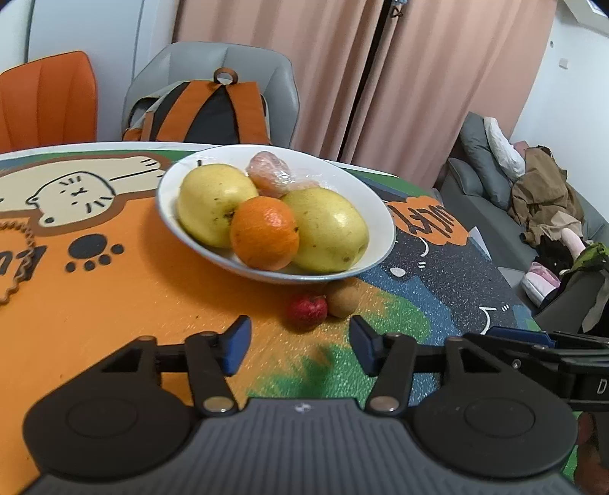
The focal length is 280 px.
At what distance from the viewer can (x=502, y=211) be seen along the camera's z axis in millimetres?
1527

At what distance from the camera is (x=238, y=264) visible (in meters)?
0.156

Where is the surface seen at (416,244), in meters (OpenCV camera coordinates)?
(0.131, -0.011, 0.303)

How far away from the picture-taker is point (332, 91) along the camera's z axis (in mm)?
1275

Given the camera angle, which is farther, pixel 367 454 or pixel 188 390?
pixel 188 390

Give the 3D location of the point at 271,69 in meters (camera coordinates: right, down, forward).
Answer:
(-0.076, -0.479, 0.624)

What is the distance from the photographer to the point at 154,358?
8.0 centimetres

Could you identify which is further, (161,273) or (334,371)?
(161,273)

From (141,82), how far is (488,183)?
196.0 cm

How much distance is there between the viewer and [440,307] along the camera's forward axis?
23.1cm

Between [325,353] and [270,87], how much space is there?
0.673 m

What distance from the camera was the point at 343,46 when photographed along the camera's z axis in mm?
1117

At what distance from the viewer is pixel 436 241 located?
12.59 inches

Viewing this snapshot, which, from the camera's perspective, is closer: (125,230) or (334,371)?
(334,371)

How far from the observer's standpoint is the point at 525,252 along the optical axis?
120.5 cm

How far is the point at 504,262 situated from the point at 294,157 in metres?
1.493

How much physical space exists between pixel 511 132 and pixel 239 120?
2351 millimetres

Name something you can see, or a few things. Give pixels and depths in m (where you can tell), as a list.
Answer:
- white bowl (381, 213): 0.255 m
- orange-and-black backpack (208, 110): 0.554 m
- orange chair (46, 99)
- bead string (19, 251)
- small brown fruit (343, 300): 0.185 m
- small red fruit (306, 310): 0.173 m
